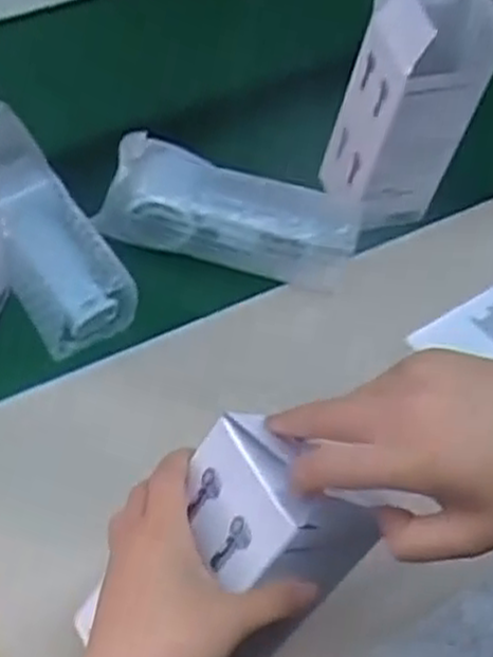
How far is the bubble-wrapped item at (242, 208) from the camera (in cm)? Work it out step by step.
Endpoints: (112, 177), (350, 256)
Actual size ≈ 20.3 cm
Size in pixels = sqrt((350 - 112)^2 + (256 - 177)^2) = 251 px
Focal length ≈ 840 px
Depth = focal length * actual size / size in pixels = 840 * 20.3 / 251 = 67.9 cm
